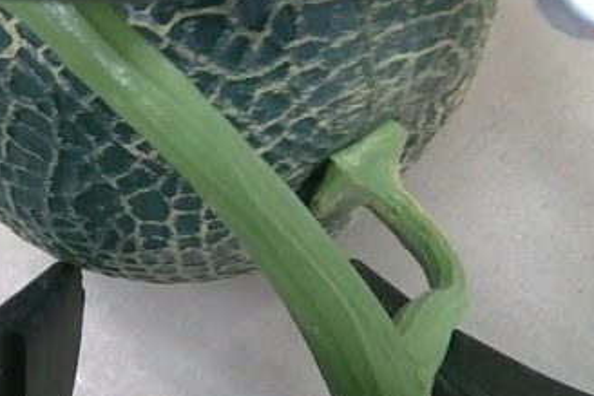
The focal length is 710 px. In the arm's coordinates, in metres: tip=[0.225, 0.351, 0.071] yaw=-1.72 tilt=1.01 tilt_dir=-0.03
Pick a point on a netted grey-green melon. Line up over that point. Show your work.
Netted grey-green melon: at (314, 56)
Going straight down, the gripper lands at: (209, 276)
Offset right in the picture ≈ 0.025 m
Offset up in the picture ≈ 0.027 m
Picture right, in the arm's axes = (cos(yaw), sin(yaw)) = (cos(-1.72), sin(-1.72)) = (-0.149, -0.989)
Picture up, in the arm's axes = (-sin(yaw), cos(yaw)) = (0.989, -0.149)
Move = offset right * picture right + offset up * picture up = 0.025 * (-0.149, -0.989) + 0.027 * (0.989, -0.149) = (0.023, -0.029) m
New position = tip + move = (0.225, 0.351) + (0.023, -0.029) = (0.248, 0.322) m
Length of the move = sqrt(0.023^2 + (-0.029)^2) = 0.037 m
Lined up to begin with (within 0.02 m)? 0.037 >= 0.02, so no
